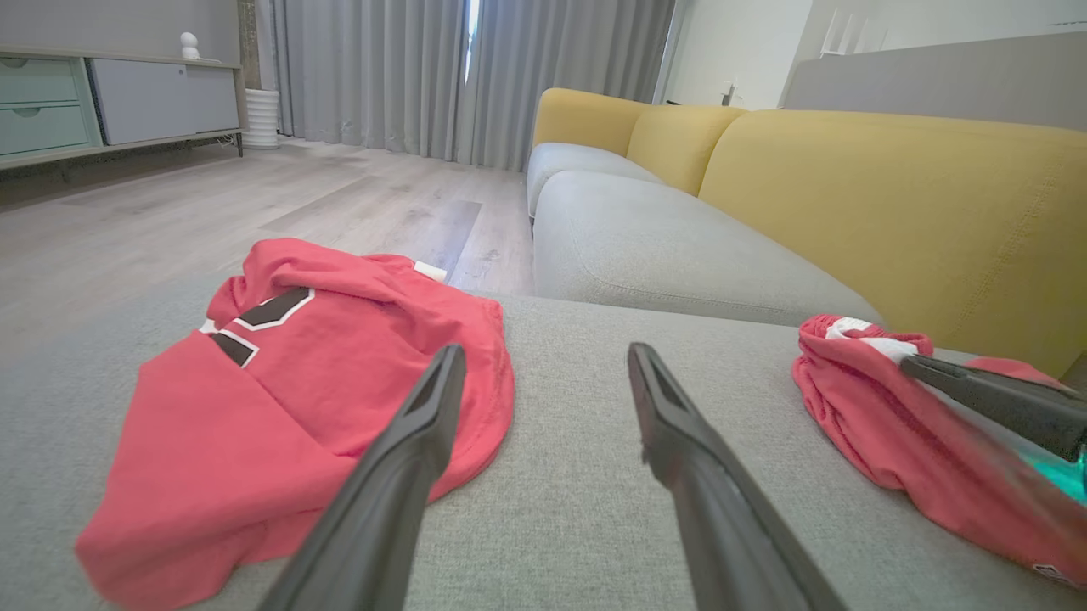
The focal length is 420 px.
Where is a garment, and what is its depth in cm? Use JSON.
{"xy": [266, 401], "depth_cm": 19.0}
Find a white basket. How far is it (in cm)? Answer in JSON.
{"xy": [261, 100], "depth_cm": 254.6}
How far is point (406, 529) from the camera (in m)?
0.067
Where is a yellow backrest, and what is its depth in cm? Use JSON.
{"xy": [930, 204], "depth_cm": 68.6}
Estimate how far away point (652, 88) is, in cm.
331.9
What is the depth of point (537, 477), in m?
0.211
